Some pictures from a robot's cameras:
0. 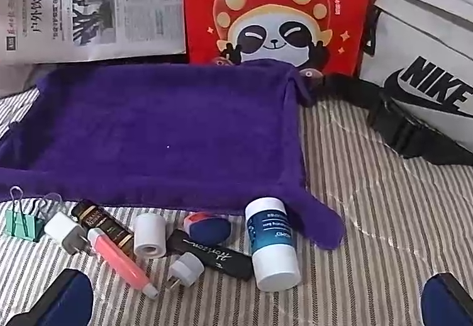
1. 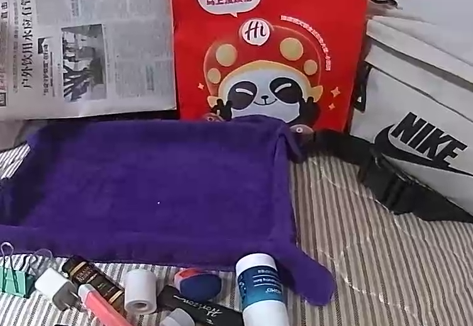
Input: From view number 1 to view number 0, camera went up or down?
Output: Down
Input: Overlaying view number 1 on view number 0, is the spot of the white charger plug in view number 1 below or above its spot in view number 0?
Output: Below
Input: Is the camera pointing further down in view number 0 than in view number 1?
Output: Yes
